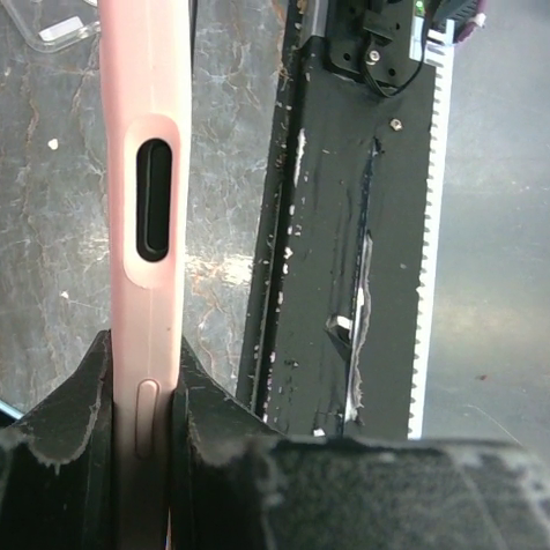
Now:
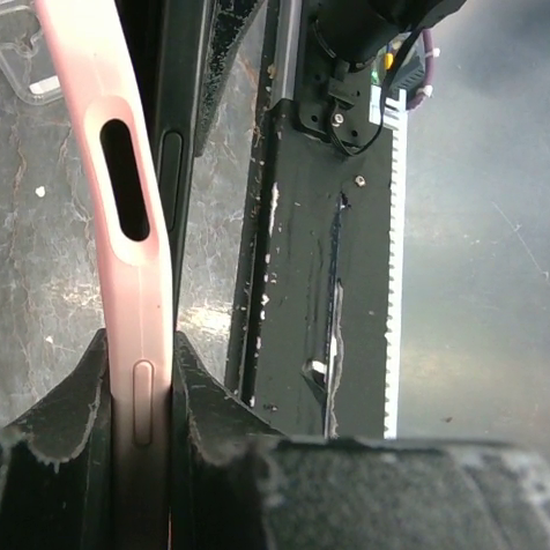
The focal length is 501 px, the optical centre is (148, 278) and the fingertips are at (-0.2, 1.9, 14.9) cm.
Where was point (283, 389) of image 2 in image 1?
[305, 345]
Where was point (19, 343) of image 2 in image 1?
[34, 299]
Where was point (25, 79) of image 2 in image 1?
[35, 25]
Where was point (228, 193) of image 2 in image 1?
[250, 141]
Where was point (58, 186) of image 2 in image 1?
[71, 138]
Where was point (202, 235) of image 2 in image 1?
[222, 186]
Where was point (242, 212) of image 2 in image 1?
[265, 161]
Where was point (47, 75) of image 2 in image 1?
[59, 20]
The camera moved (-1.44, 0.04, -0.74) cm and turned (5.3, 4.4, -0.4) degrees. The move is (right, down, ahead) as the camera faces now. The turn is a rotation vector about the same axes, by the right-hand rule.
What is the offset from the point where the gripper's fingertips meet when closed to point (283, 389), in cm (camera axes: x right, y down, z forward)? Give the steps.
Match in image 1: (305, 345)
Lens distortion: small
Corrected for the turn = (305, 345) rotated by (-5.3, -4.4, 0.4) degrees = (265, 392)
Disparity in x = 265 − 283 = -18 px
Pixels from centre = 265 − 148 = 117 px
Depth = (focal length × move right − pixels from centre × move ahead) / disparity = (501 × (-1.44) − 117 × (-0.74)) / (-18) = (-721.44 − (-86.58)) / (-18) = -634.86 / (-18) = 35.3 cm
Right of the camera = (x − centre x) × depth / focal length = (283 − 148) × 35.3 / 501 = 9.5 cm
Down from the camera = (y − centre y) × depth / focal length = (389 − 278) × 35.3 / 501 = 7.8 cm
From the fingertips = (right, down, depth) − fingertips = (9.5, 7.8, 35.3) − (-0.2, 1.9, 14.9) = (9.7, 5.9, 20.4) cm
Between the fingers? no
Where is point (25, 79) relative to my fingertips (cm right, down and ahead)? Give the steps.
Match in image 1: (35, 25)
Lens distortion: small
Corrected for the turn = (35, 25) rotated by (-5.3, -4.4, 0.4) degrees = (1, 76)
Disparity in x = 1 − 25 = -24 px
Pixels from centre = 1 − 148 = -147 px
Depth = (focal length × move right − pixels from centre × move ahead) / disparity = (501 × (-1.44) − (-147) × (-0.74)) / (-24) = (-721.44 − 108.78) / (-24) = -830.22 / (-24) = 34.6 cm
Right of the camera ≈ -8.5 cm
Down from the camera ≈ -13.9 cm
From the fingertips = (right, down, depth) − fingertips = (-8.5, -13.9, 34.6) − (-0.2, 1.9, 14.9) = (-8.3, -15.8, 19.7) cm
Between the fingers? no
